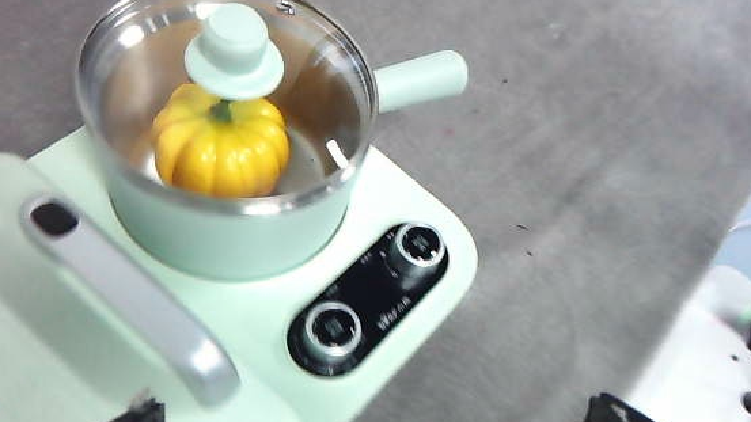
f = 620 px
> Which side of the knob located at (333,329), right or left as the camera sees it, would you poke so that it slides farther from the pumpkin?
left
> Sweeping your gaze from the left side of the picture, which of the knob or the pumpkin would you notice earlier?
the pumpkin
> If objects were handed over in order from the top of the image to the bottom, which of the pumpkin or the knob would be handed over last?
the knob
